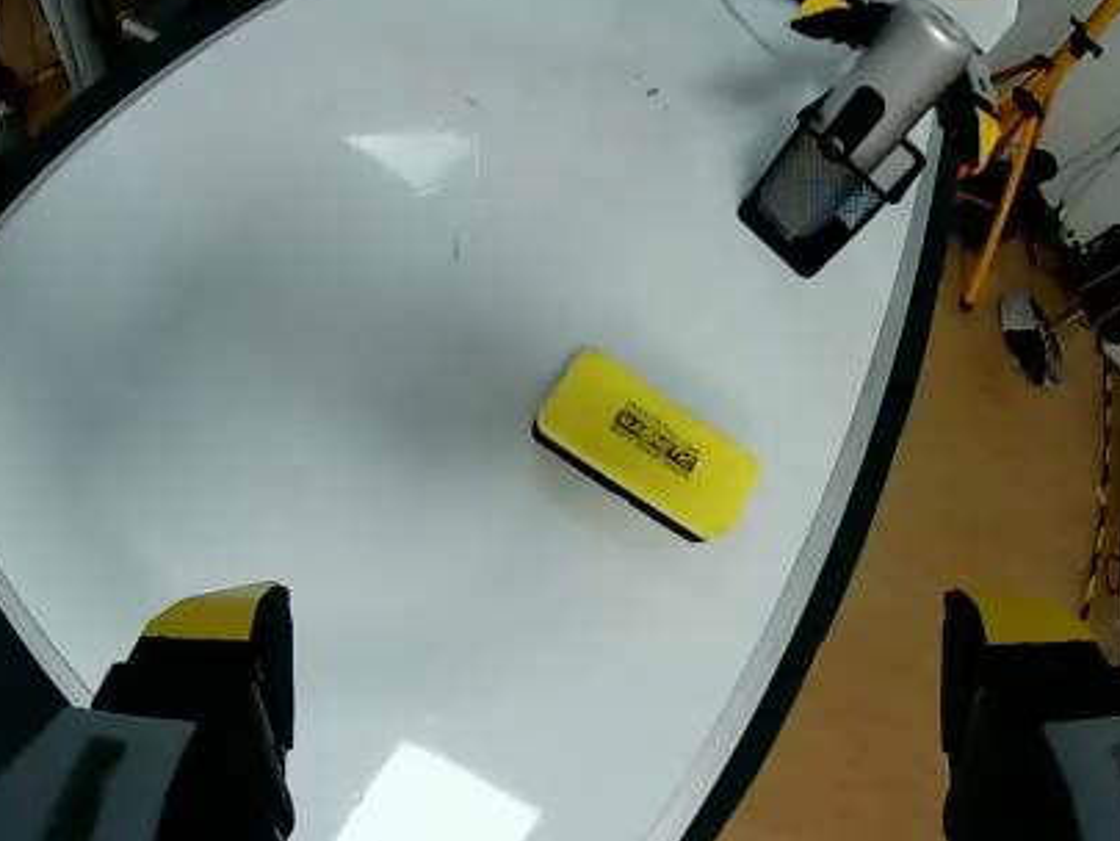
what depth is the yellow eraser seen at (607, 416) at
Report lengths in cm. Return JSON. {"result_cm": 28.0}
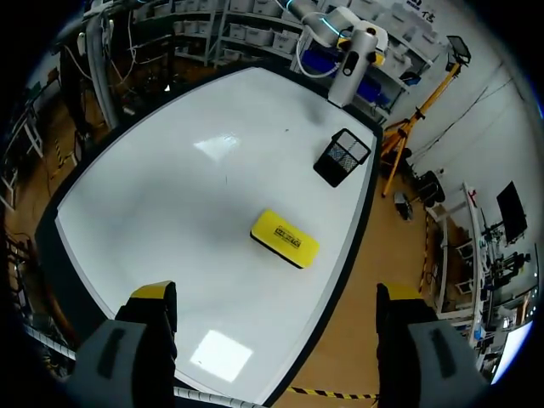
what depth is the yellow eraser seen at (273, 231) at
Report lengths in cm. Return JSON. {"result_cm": 27.9}
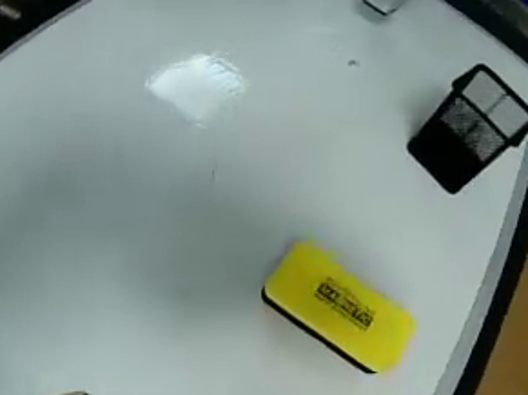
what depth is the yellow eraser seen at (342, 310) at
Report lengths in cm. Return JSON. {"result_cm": 26.5}
